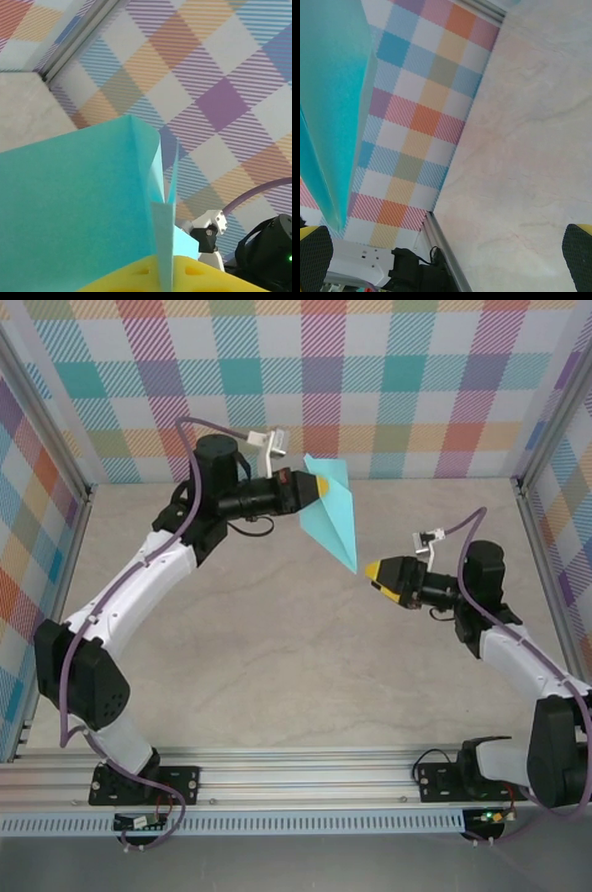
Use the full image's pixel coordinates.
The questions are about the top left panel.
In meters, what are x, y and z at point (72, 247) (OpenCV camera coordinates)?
(-0.034, 0.048, 0.138)

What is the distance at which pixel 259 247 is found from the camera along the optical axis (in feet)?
0.990

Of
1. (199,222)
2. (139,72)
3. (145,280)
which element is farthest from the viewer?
(139,72)

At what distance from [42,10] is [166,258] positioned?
2.119 feet

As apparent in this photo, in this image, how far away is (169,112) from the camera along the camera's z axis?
71.0cm

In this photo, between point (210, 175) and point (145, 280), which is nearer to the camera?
point (145, 280)

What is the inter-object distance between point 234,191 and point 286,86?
0.260m

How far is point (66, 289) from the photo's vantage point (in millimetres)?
131

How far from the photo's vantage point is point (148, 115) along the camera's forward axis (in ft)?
2.404

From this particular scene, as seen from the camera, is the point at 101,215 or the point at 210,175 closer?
the point at 101,215

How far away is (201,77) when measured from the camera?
0.663m

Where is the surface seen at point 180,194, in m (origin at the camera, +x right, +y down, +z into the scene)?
(0.089, 0.123, 0.744)

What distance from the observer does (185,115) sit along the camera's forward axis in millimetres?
696

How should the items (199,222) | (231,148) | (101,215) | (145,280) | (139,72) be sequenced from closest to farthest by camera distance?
1. (145,280)
2. (101,215)
3. (199,222)
4. (231,148)
5. (139,72)

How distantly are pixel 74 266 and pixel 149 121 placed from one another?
61.3 centimetres

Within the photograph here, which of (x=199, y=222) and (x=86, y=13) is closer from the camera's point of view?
(x=199, y=222)

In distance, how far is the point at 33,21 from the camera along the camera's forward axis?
61.5 cm

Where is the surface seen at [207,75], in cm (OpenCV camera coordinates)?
(13.6, -15.5, 65.6)

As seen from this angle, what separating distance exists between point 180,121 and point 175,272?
641 millimetres

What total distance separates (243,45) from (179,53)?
140 millimetres

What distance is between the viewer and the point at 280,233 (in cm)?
28.7

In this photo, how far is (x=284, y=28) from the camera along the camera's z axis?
1.890 ft

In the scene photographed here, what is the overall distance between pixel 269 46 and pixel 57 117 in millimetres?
489
